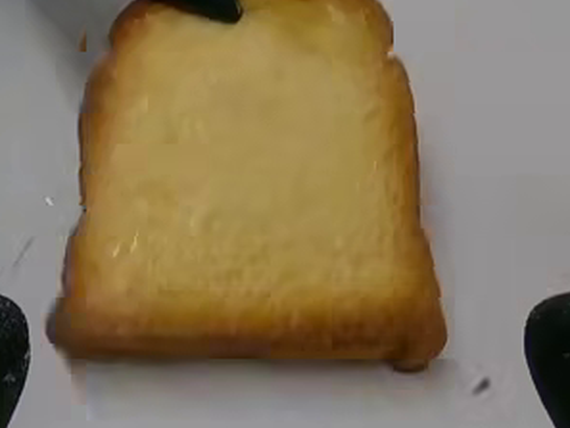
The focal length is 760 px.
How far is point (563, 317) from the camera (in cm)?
9.7
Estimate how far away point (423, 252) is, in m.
0.23
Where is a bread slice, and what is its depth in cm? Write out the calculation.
Position in the image: (250, 227)
Opposite edges: (83, 157), (417, 168)
Size in pixels = √((417 - 83)² + (168 - 157)²) = 334 px
Actual size ≈ 11.1 cm
Distance = focal length × actual size / size in pixels = 760 × 11.1 / 334 = 25.3 cm
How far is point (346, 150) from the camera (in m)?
0.25
